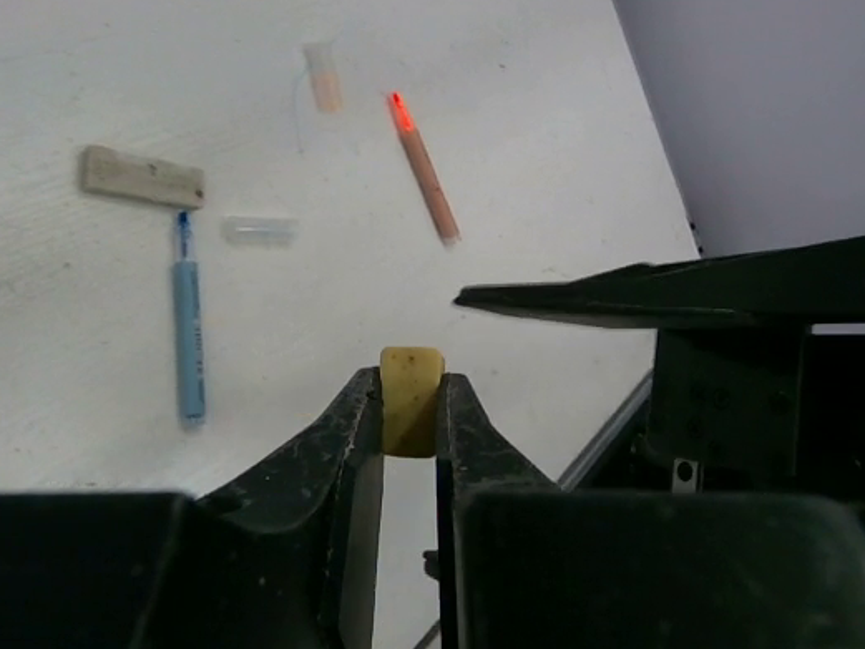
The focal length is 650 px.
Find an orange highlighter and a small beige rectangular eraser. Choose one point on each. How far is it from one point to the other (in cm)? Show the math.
Orange highlighter: at (410, 140), depth ≈ 42.6 cm
Small beige rectangular eraser: at (112, 173), depth ≈ 29.9 cm
Difference across the image ≈ 14.2 cm
Depth difference = 42.6 - 29.9 = 12.7 cm
Straight-line distance = √(difference across the image² + depth difference²) = √(14.2² + 12.7²) = 19.1 cm
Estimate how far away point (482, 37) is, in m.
0.487
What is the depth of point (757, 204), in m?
0.678
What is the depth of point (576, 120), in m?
0.559
